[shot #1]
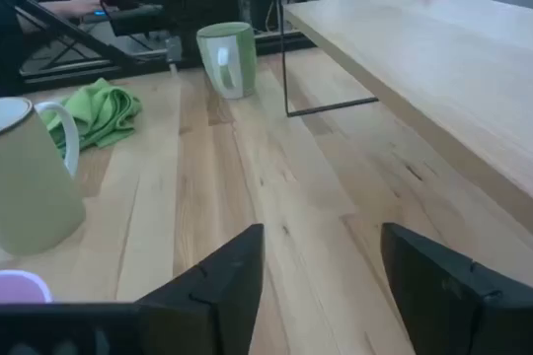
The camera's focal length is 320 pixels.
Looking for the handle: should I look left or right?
left
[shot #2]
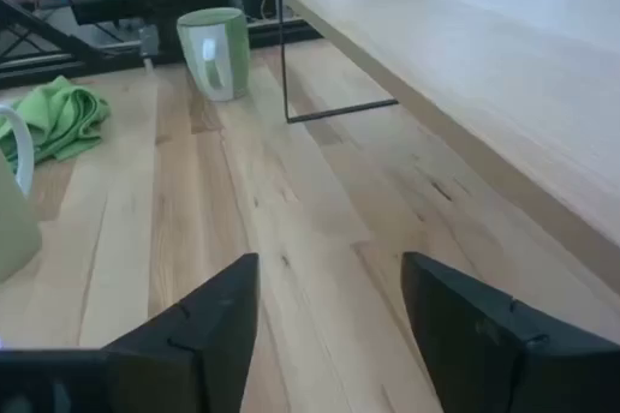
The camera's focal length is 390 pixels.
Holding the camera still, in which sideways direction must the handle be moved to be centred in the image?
right
